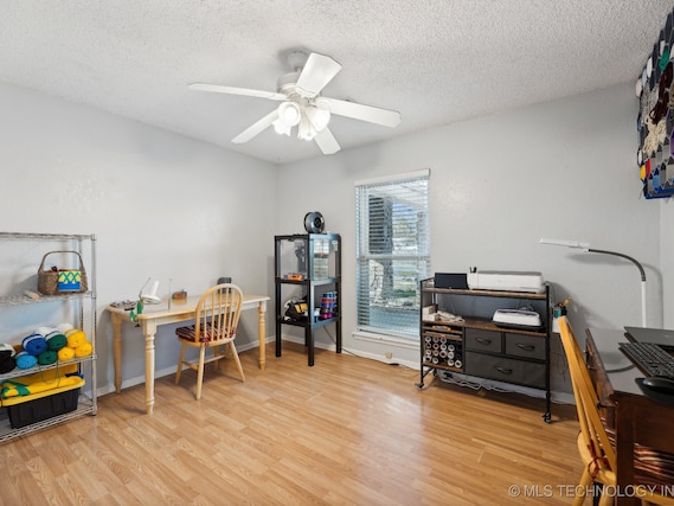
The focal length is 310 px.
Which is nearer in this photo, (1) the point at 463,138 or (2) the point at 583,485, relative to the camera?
(2) the point at 583,485

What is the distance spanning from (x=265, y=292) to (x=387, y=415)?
240cm

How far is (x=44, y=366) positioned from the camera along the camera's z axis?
2111 millimetres

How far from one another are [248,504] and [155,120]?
3.08 meters

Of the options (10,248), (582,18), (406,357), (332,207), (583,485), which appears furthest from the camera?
(332,207)

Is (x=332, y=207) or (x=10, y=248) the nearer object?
(x=10, y=248)

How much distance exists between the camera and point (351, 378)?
2937 mm

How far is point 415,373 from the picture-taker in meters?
3.02

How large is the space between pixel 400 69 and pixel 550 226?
5.59 ft

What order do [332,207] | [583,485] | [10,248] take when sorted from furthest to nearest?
[332,207]
[10,248]
[583,485]

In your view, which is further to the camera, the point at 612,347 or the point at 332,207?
the point at 332,207

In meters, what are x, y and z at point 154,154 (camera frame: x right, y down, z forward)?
(-1.77, -0.96, 3.03)

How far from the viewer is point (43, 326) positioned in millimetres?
2388

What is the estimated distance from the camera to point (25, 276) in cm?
233

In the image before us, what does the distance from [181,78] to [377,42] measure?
1.39 m

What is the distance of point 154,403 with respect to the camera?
249 cm

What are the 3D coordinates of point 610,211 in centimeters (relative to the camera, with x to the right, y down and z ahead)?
(204, -31, 223)

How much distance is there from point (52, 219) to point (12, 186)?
0.31m

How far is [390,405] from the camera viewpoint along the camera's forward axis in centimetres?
240

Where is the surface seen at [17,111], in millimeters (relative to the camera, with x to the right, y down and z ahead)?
(-2319, -1025, 2290)

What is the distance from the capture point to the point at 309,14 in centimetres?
157

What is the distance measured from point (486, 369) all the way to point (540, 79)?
7.12 feet

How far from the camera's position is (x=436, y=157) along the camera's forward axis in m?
3.00
